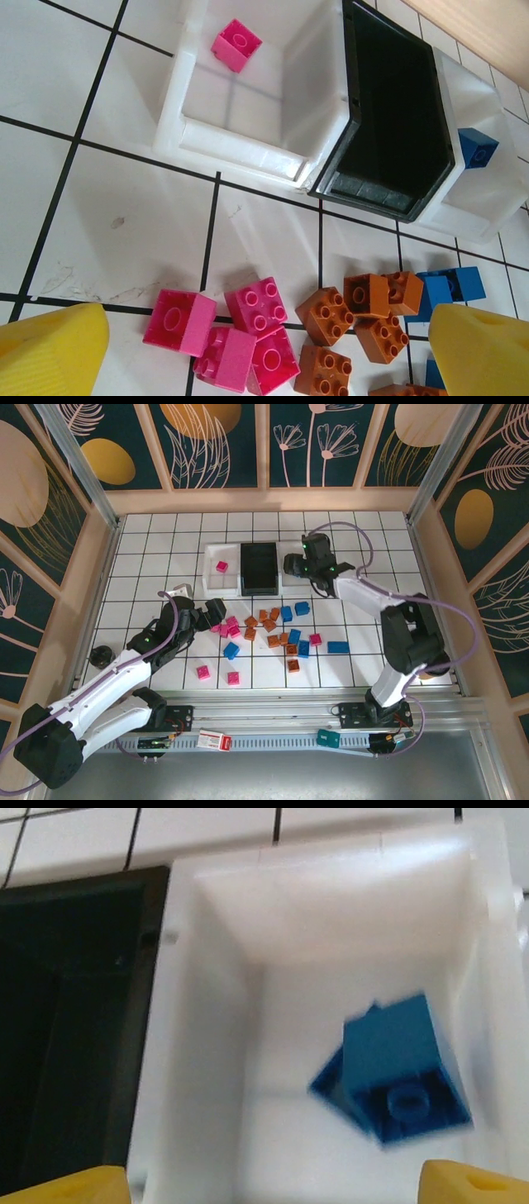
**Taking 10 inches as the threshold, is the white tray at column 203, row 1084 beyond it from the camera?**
No.

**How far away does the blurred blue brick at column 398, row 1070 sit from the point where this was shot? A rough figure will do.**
About 6 inches.

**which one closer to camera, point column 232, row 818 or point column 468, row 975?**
Point column 468, row 975.

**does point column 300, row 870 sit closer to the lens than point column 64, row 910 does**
Yes.

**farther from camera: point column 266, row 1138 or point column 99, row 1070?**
Point column 99, row 1070.

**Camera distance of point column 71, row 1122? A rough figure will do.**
About 10 inches.

